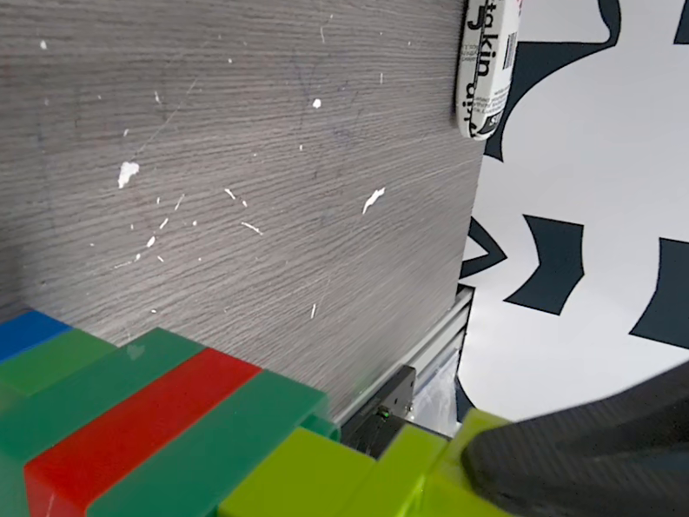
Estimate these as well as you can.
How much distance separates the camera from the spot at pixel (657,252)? 26.9 inches
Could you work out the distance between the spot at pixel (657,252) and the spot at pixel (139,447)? 26.2 inches
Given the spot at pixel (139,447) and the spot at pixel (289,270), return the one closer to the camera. The spot at pixel (139,447)
